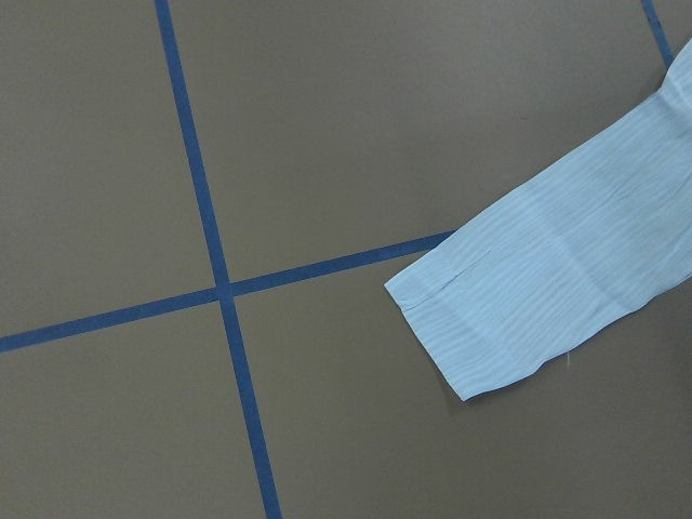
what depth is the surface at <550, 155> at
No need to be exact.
40 centimeters
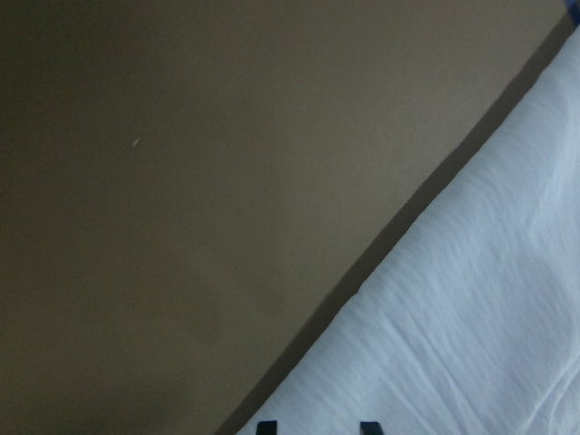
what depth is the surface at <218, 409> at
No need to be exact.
19 centimeters
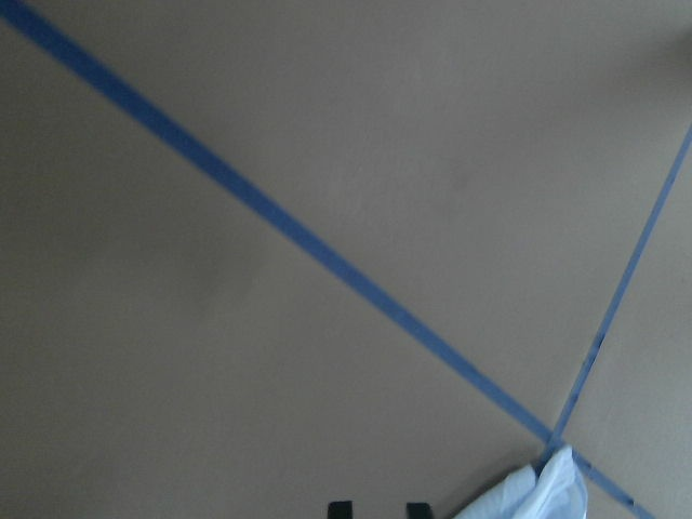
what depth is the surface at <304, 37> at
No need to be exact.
23 centimeters
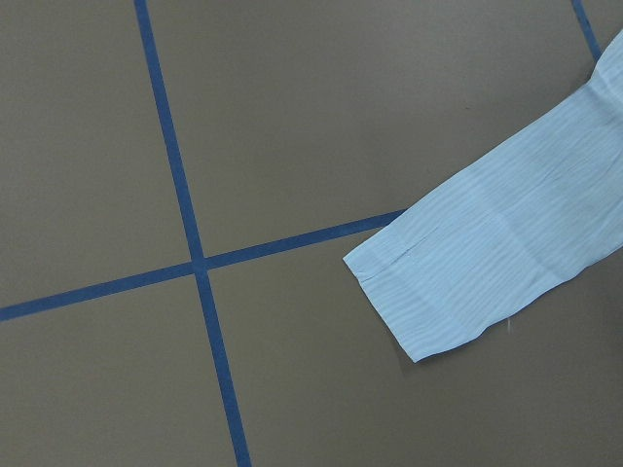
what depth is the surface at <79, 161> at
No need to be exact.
36 centimeters
